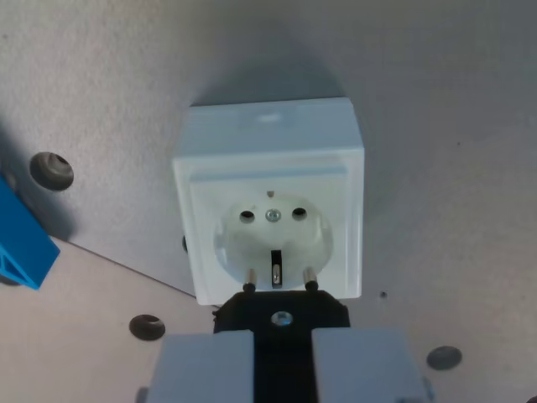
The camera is 18.9 centimeters above the table.
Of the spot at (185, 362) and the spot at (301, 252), the spot at (301, 252) is lower.
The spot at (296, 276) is 4.5 centimeters above the table.
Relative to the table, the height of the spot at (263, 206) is 3.3 centimeters.
